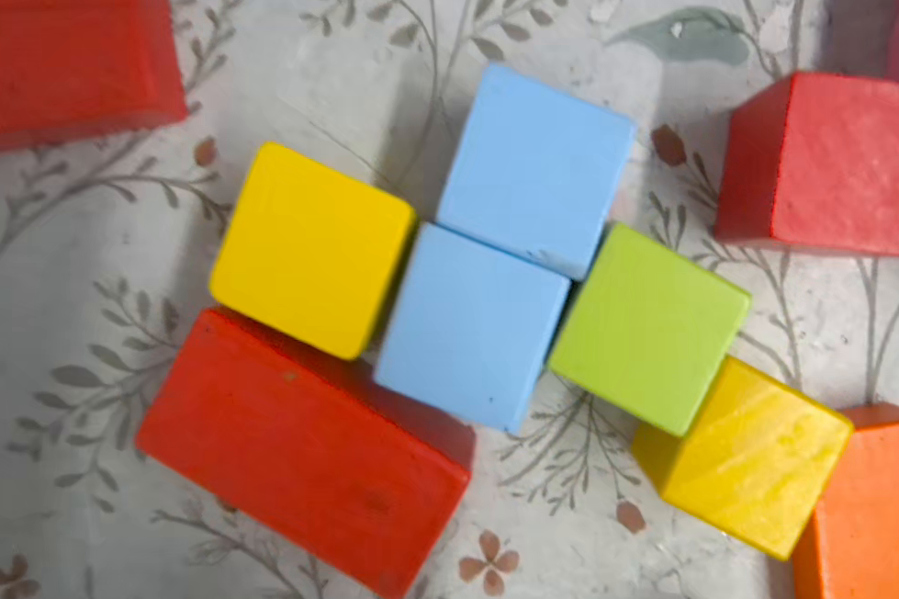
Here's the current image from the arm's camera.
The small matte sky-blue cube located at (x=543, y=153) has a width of 30mm.
